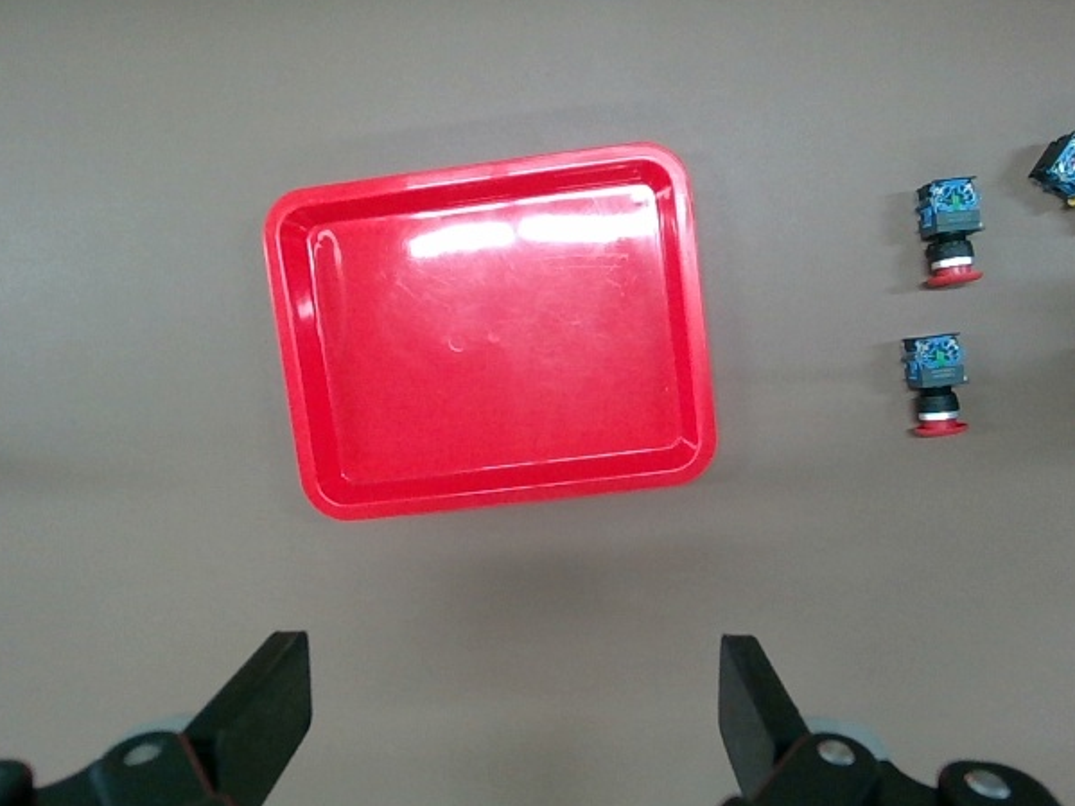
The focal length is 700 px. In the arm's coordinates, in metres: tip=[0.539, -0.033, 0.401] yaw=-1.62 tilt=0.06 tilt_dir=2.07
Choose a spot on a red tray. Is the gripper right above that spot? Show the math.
Red tray: pixel (492, 498)
Going straight down, the gripper lands at: (574, 402)
Error right in the picture ≈ -0.065 m
Error up in the picture ≈ -0.071 m
Picture right, in the arm's axes = (cos(yaw), sin(yaw)) = (cos(-1.62), sin(-1.62)) = (-0.049, -0.999)
Picture up, in the arm's axes = (-sin(yaw), cos(yaw)) = (0.999, -0.049)
Move = error right × picture right + error up × picture up = -0.065 × (-0.049, -0.999) + (-0.071) × (0.999, -0.049) = (-0.068, 0.068) m
Target = tip + move = (0.539, -0.033) + (-0.068, 0.068) = (0.471, 0.035) m
Length of the move = √((-0.068)² + 0.068²) = 0.096 m
Lined up (within 0.02 m)? 0.096 ≥ 0.02, so no
